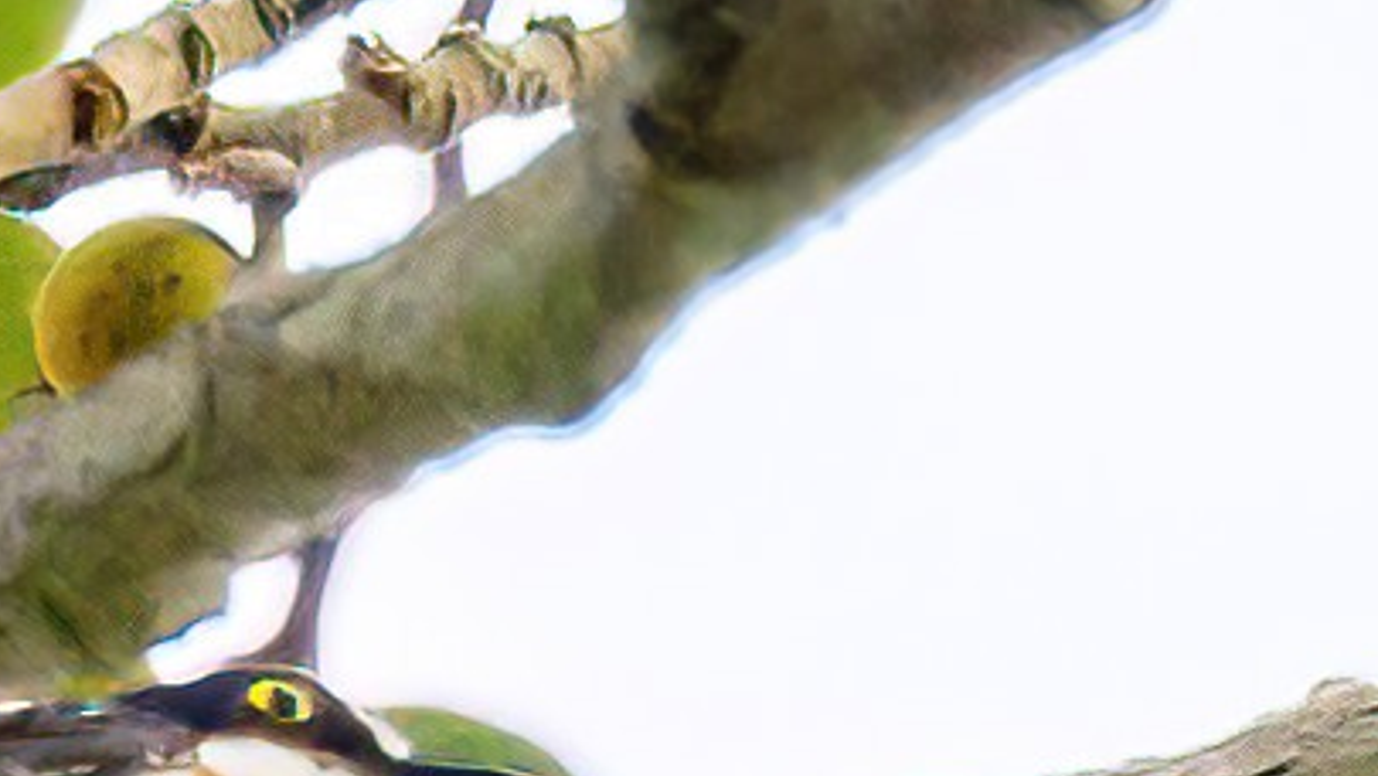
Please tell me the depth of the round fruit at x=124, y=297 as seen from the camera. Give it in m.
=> Around 0.417 m.
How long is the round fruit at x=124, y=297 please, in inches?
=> My estimate is 0.7 in.
